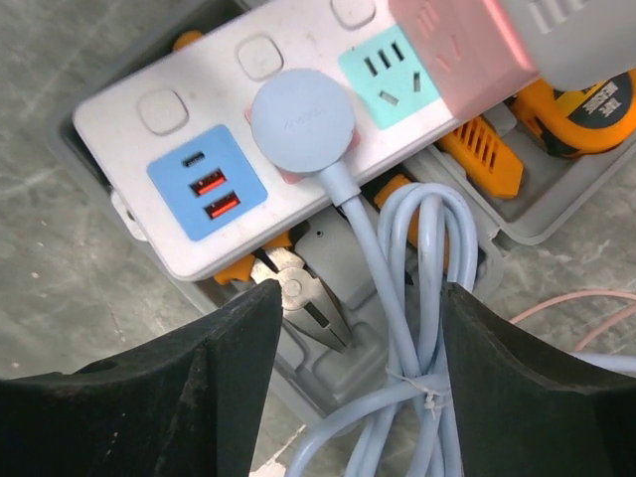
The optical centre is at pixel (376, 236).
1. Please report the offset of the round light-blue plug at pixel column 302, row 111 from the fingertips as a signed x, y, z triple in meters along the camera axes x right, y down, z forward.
(-0.020, -0.062, 0.001)
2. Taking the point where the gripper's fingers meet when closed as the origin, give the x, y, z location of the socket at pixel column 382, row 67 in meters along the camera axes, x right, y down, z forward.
(0.008, -0.086, 0.022)
